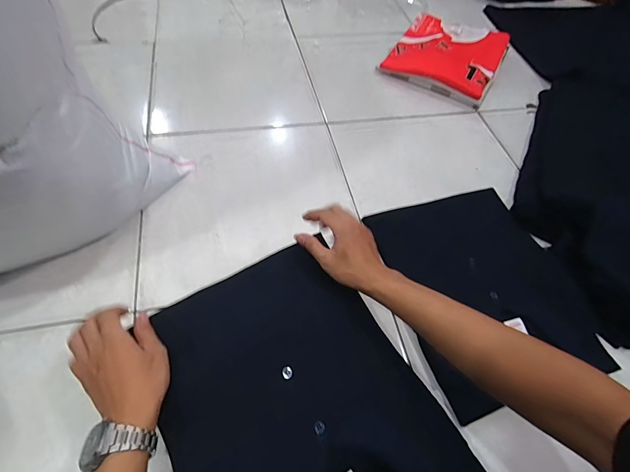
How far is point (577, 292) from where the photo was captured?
0.573m

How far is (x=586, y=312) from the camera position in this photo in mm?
564

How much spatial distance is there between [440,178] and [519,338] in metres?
0.452

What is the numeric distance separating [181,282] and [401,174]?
1.629ft

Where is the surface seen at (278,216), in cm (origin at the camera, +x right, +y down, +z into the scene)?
(-6.9, -3.7, 63.8)

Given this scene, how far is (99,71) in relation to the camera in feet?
2.695

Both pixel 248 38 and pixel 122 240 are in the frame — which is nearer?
pixel 122 240

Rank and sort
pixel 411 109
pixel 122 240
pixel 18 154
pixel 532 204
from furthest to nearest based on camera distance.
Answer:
pixel 411 109 → pixel 532 204 → pixel 122 240 → pixel 18 154

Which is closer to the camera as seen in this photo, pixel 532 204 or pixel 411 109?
pixel 532 204

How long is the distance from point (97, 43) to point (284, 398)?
3.290ft

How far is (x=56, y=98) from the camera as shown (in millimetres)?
411

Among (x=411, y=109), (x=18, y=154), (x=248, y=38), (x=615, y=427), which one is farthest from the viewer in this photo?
(x=248, y=38)

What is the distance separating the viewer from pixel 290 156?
70.9 centimetres

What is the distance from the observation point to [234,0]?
1.090m

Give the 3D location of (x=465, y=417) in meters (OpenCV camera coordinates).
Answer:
(0.208, 0.252, 0.475)

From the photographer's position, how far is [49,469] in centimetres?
40.9

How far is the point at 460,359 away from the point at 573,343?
287mm

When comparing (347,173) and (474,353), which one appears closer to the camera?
(474,353)

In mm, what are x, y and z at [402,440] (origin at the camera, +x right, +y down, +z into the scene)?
(97, 227, 381)

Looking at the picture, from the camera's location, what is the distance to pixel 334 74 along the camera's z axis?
0.894 metres

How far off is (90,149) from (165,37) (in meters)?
0.681

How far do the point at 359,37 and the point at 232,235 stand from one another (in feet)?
2.436

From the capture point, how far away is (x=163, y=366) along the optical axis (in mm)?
377
